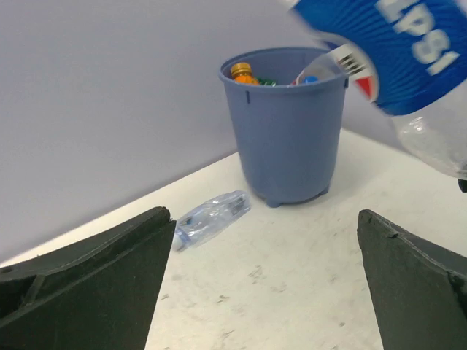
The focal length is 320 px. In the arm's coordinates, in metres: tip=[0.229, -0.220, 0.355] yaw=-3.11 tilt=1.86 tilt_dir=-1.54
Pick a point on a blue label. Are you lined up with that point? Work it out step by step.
Blue label: pixel (411, 41)
Where the gripper would land, going straight down: below the image
Offset right in the image ≈ 0.065 m
Offset up in the image ≈ 0.028 m
Image right, in the arm's axes = (cos(yaw), sin(yaw)) = (cos(-3.11), sin(-3.11)) = (-1.000, -0.032)
Image up, in the arm's axes = (-sin(yaw), cos(yaw)) = (0.032, -1.000)
Move = offset right · image right + offset up · image up = 0.065 · (-1.000, -0.032) + 0.028 · (0.032, -1.000) = (-0.064, -0.030) m
New position = tip + move = (0.229, -0.220) + (-0.064, -0.030) = (0.165, -0.250) m
Distance to move = √((-0.064)² + (-0.030)²) = 0.071 m
Lined up (within 0.02 m)? 0.071 ≥ 0.02, so no
